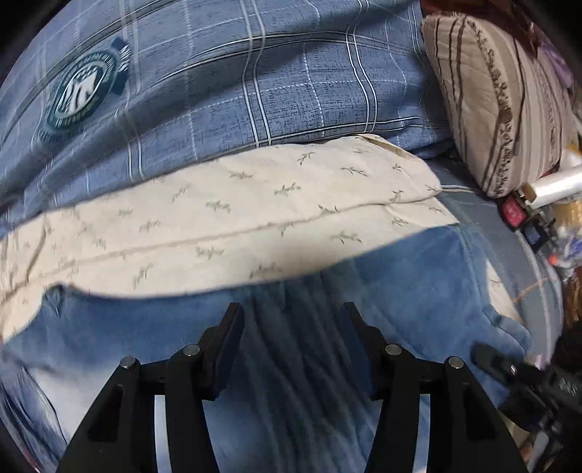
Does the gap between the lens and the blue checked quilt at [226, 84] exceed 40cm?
No
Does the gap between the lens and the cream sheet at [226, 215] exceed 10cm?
Yes
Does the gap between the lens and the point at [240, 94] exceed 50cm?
No
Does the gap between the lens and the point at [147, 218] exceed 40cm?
No
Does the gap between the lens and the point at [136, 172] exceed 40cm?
No
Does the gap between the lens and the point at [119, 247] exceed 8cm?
Yes
